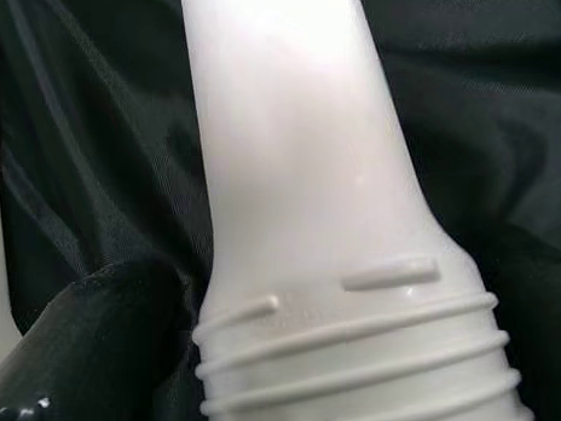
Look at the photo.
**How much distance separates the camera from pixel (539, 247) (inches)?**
3.2

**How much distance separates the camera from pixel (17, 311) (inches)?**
4.1

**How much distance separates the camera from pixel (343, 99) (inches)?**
3.1

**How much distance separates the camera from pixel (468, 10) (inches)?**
4.1

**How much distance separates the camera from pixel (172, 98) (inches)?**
4.2

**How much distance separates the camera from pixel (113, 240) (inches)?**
4.0

